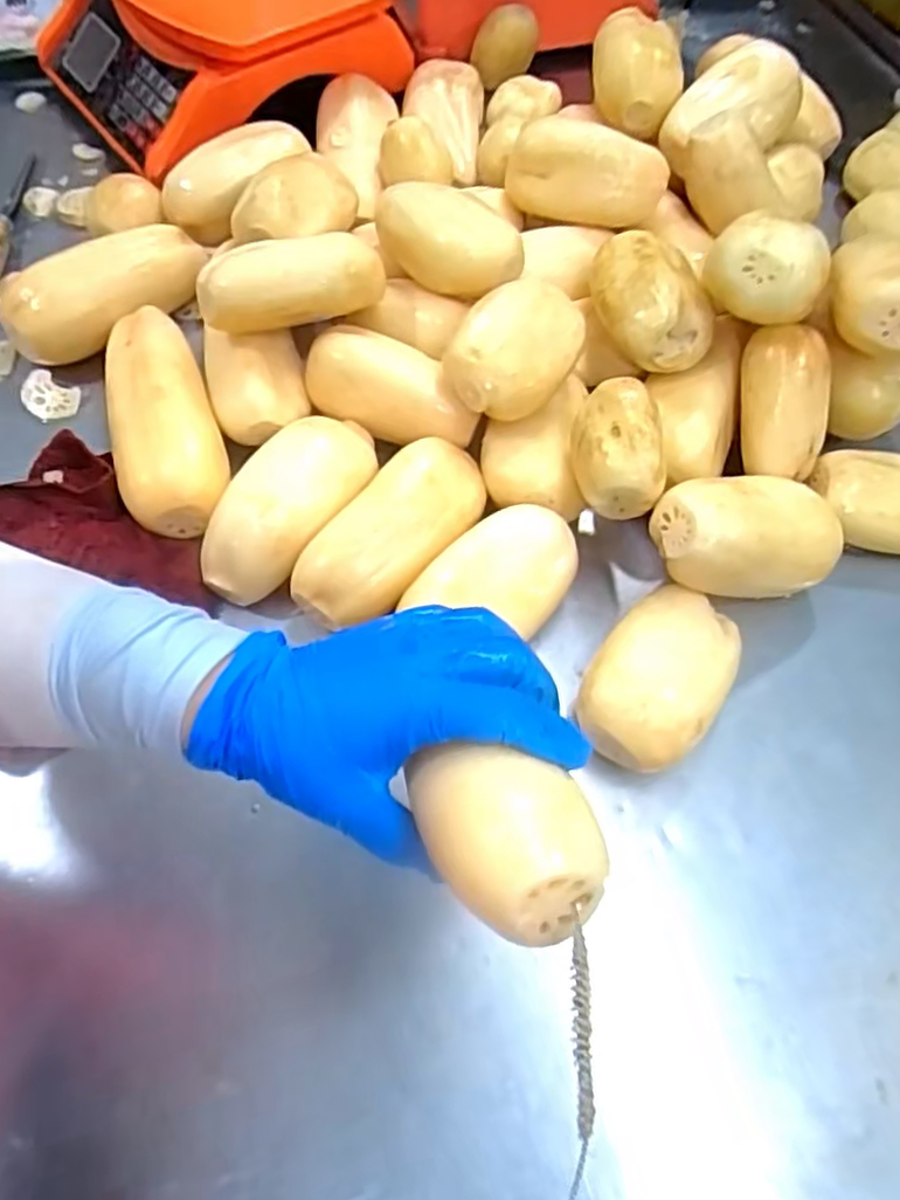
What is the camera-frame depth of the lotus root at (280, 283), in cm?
54.9
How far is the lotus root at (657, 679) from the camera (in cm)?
48.4
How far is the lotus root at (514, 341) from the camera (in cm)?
53.5
